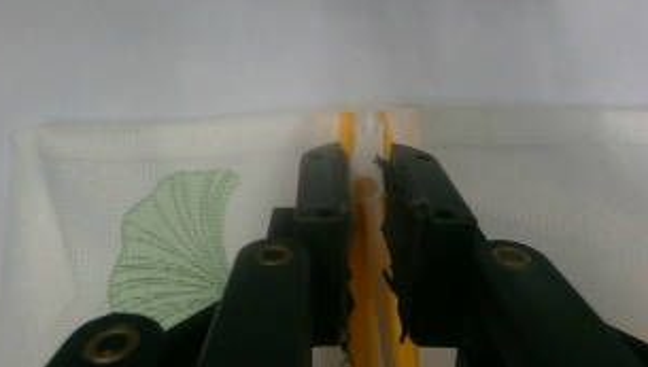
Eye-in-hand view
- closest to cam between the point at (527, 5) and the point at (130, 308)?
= point at (130, 308)
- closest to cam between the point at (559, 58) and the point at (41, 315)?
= point at (41, 315)
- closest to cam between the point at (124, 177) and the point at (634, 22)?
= point at (124, 177)
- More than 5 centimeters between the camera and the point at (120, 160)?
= yes
